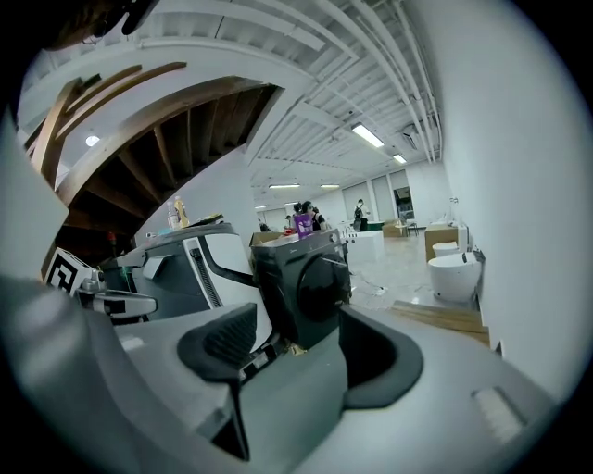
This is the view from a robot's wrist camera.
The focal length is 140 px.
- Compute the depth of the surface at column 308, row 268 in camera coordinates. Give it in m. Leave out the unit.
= 0.893
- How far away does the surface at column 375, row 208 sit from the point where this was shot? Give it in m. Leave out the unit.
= 4.608
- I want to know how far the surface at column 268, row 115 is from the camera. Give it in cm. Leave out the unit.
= 138.3
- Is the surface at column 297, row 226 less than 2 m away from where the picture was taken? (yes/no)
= Yes.
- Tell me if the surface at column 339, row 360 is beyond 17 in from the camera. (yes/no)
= Yes.
